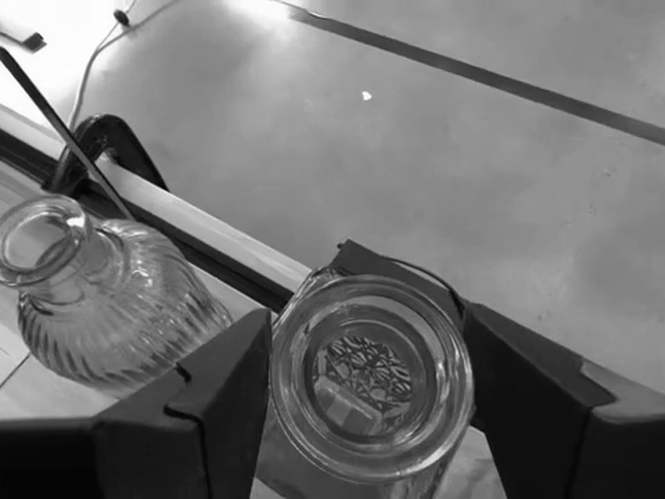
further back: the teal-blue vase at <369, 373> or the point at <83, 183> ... the point at <83, 183>
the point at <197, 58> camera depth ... 174.8 cm
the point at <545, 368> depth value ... 7.2 cm
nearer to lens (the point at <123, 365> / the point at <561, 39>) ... the point at <123, 365>
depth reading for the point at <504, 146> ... 144.3 cm
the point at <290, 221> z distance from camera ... 136.0 cm
